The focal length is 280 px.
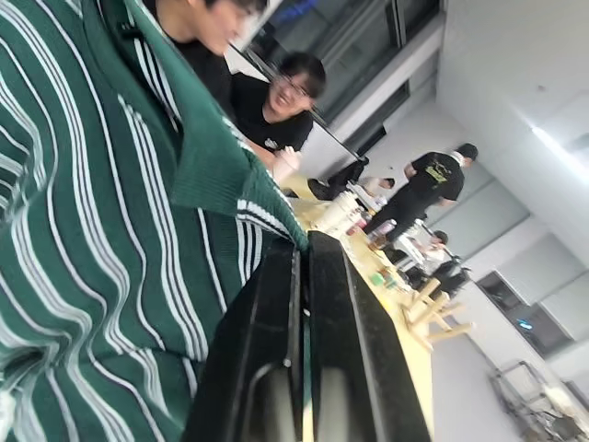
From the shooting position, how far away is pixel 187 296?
119 millimetres

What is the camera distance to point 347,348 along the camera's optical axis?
56 millimetres

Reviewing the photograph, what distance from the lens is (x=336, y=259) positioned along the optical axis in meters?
0.075

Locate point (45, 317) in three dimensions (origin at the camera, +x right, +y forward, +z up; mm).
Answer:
(-131, 144, -43)

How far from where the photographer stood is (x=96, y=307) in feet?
0.462

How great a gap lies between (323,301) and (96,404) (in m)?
0.141

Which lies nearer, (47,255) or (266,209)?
(266,209)

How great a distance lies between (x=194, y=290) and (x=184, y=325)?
0.70 inches

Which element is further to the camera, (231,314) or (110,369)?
(110,369)

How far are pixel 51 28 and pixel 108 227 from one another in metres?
0.095

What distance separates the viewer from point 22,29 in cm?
12.6

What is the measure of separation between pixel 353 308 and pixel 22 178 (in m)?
0.183

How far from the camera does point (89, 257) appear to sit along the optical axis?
0.135 metres

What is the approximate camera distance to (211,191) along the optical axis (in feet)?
0.329

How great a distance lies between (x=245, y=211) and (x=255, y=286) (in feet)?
0.102

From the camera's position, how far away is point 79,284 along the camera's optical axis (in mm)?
138

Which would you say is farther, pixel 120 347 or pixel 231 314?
pixel 120 347

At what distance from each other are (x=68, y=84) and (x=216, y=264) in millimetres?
109

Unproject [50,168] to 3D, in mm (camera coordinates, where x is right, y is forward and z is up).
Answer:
(-120, 135, 32)

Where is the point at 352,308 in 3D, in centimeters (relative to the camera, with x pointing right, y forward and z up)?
(1.2, 6.3, -1.7)

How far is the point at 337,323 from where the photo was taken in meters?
0.060
